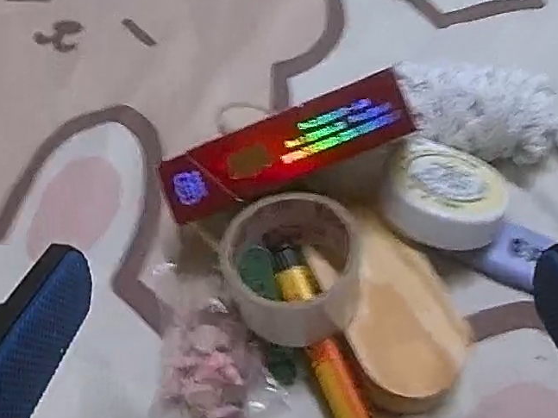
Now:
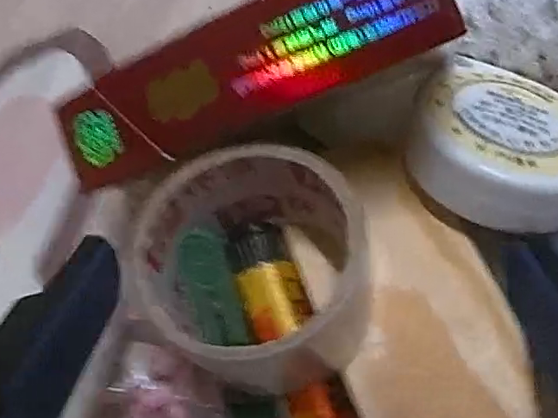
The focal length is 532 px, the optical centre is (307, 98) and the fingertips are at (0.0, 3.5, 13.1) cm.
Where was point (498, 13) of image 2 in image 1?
[441, 110]
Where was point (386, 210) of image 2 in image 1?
[366, 233]
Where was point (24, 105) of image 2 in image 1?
[88, 163]
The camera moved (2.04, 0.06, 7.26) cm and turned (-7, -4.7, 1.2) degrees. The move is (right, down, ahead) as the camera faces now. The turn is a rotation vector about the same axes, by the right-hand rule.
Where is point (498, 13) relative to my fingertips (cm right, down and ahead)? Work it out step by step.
In image 1: (441, 110)
Lens distortion: too large to triangulate
Estimated depth ≈ 13.9 cm
Right of the camera ≈ 5.3 cm
Down from the camera ≈ -2.3 cm
Offset = (right, down, depth) - fingertips = (5.3, -2.3, 13.9) - (0.0, 3.5, 13.1) = (5.3, -5.8, 0.8) cm
Would closing now pinch that exact spot? no
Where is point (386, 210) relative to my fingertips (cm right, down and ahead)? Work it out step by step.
In image 1: (366, 233)
Lens distortion: too large to triangulate
Estimated depth ≈ 11.9 cm
Right of the camera = (x - centre x) · depth / focal length = (386 - 307) · 11.9 / 532 = 1.8 cm
Down from the camera = (y - centre y) · depth / focal length = (210 - 98) · 11.9 / 532 = 2.5 cm
Offset = (right, down, depth) - fingertips = (1.8, 2.5, 11.9) - (0.0, 3.5, 13.1) = (1.8, -1.0, -1.2) cm
Would closing now pinch that exact spot? maybe
